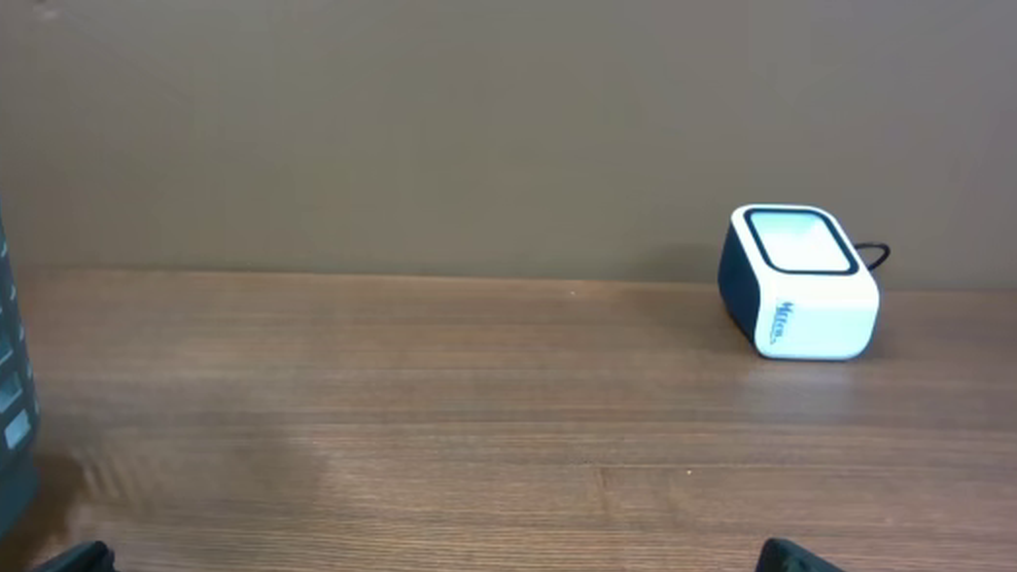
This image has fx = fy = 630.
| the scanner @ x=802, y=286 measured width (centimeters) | 12 |
